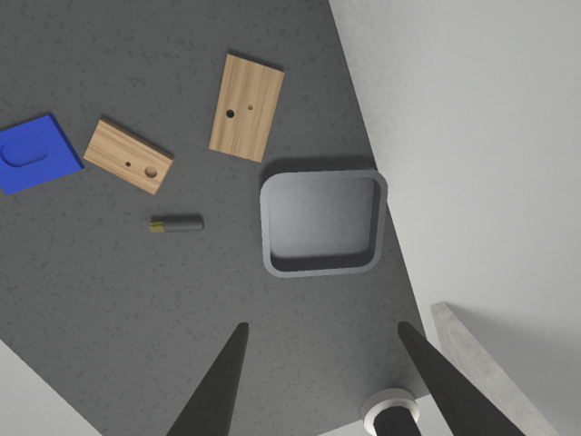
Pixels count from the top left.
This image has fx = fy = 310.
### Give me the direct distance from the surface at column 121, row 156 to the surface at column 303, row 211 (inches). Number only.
7.7

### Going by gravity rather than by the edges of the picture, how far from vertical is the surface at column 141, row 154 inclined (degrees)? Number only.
90

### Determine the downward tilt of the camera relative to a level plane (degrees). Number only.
67

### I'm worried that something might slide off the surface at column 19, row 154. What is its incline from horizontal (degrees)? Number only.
0

